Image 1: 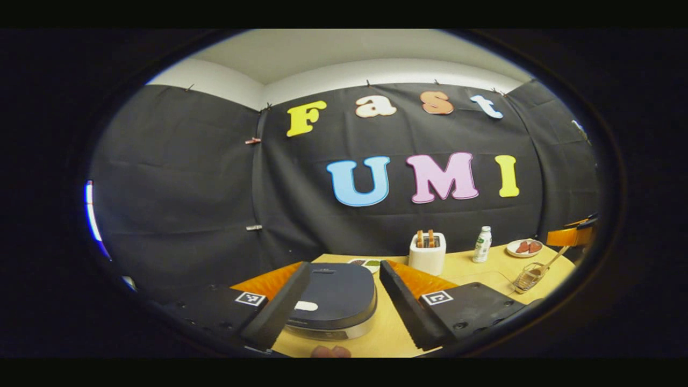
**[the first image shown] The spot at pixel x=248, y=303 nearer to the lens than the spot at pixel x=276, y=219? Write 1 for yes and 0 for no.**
1

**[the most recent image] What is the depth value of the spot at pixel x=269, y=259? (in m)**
1.069

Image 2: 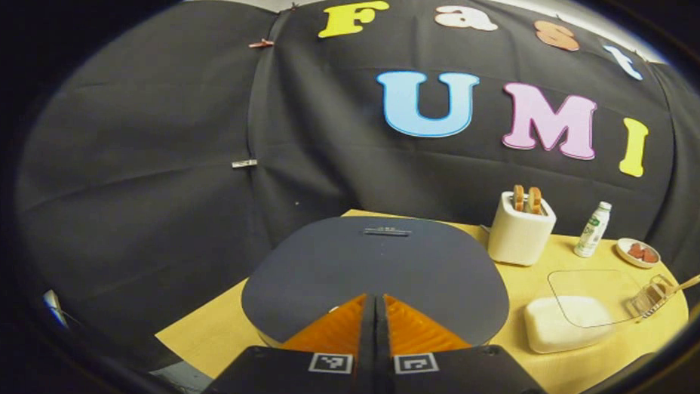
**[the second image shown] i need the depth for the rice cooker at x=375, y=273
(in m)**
0.181

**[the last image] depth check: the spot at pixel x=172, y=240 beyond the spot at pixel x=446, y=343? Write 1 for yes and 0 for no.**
1

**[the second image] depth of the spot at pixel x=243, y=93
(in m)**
0.886

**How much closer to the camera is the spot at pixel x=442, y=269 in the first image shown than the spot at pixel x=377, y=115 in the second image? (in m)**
0.296

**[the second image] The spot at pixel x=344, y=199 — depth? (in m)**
0.942

